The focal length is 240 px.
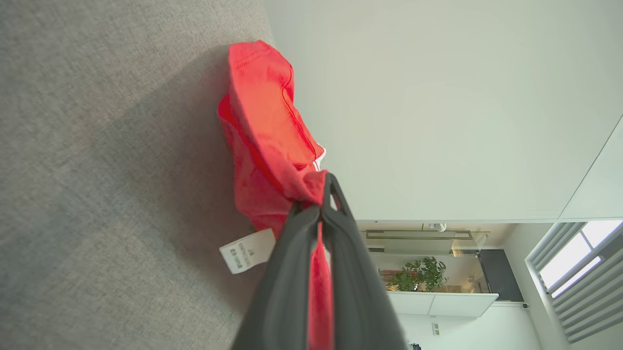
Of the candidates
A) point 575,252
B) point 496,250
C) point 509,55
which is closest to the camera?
point 509,55

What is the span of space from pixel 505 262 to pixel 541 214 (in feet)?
10.96

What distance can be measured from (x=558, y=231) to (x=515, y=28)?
10.456 ft

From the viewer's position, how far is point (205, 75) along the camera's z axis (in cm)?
16.4

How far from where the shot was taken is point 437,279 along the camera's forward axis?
3614 mm

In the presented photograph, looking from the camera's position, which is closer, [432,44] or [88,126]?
[88,126]

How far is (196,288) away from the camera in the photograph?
0.16m

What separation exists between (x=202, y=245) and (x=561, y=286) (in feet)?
12.92

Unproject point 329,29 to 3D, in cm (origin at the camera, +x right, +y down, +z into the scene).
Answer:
(4.5, -34.2, 58.2)

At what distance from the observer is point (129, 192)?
0.370 ft

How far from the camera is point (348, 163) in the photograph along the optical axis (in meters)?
0.84

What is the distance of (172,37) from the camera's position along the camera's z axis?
135 mm

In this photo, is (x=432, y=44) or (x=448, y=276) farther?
(x=448, y=276)

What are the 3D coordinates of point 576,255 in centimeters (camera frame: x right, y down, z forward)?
(275.9, 91.4, 232.3)

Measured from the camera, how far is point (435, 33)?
1.808ft

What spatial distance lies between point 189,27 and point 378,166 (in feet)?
2.47

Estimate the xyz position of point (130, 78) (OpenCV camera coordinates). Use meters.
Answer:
(-0.088, -0.044, 0.113)

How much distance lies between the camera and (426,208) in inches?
36.30

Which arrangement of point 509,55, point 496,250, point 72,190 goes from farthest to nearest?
point 496,250 → point 509,55 → point 72,190

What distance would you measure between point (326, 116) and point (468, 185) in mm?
553

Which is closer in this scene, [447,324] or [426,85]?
[426,85]

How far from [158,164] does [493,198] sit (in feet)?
3.36

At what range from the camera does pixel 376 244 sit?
12.387ft
